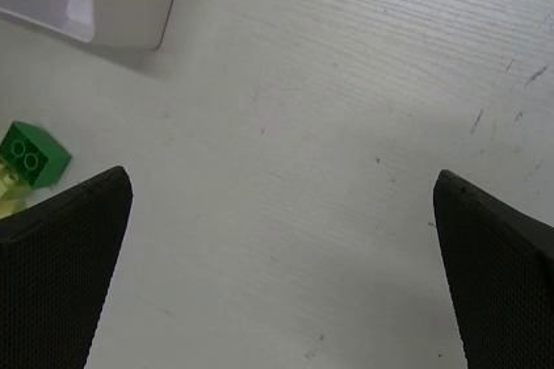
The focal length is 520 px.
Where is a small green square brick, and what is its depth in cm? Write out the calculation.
Pixel: (32, 152)
Edges: (8, 131), (59, 178)
Span in pixels = √((59 - 8)² + (178 - 131)²) = 69 px
Real span ≈ 5.3 cm
Distance = focal length × real span / span in pixels = 520 × 5.3 / 69 = 39.9 cm
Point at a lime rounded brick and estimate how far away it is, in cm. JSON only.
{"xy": [3, 185], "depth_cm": 39.6}
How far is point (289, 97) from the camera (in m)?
0.352
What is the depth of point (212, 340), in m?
0.377
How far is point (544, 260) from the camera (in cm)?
8.3
